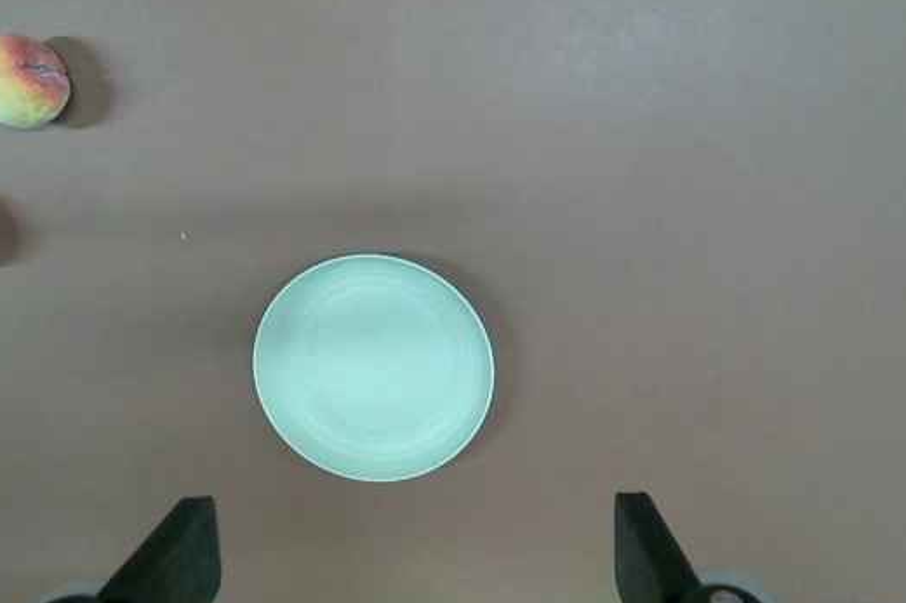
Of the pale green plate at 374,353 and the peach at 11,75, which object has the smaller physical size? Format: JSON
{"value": "peach"}
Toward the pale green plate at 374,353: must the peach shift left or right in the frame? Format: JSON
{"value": "right"}
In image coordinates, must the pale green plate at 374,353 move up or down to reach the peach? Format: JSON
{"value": "up"}
